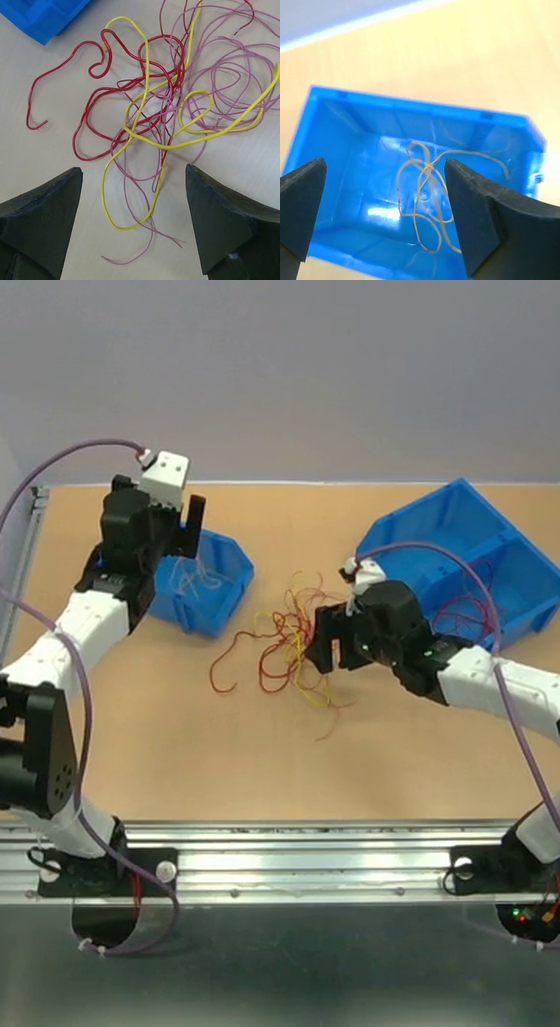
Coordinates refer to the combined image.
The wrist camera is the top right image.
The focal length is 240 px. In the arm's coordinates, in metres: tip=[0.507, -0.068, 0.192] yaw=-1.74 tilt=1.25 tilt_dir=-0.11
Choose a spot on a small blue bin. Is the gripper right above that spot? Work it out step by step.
Small blue bin: pixel (338, 146)
Spot straight below the gripper: (415, 194)
Error right in the picture ≈ -0.084 m
Error up in the picture ≈ 0.055 m
Picture right, in the arm's axes = (cos(yaw), sin(yaw)) = (cos(-1.74), sin(-1.74)) = (-0.168, -0.986)
Picture up, in the arm's axes = (-sin(yaw), cos(yaw)) = (0.986, -0.168)
Move = error right × picture right + error up × picture up = -0.084 × (-0.168, -0.986) + 0.055 × (0.986, -0.168) = (0.068, 0.074) m
Goal = tip + move = (0.507, -0.068) + (0.068, 0.074) = (0.575, 0.006) m
Length of the move = √(0.068² + 0.074²) = 0.100 m
Lined up (within 0.02 m)? 0.100 ≥ 0.02, so no
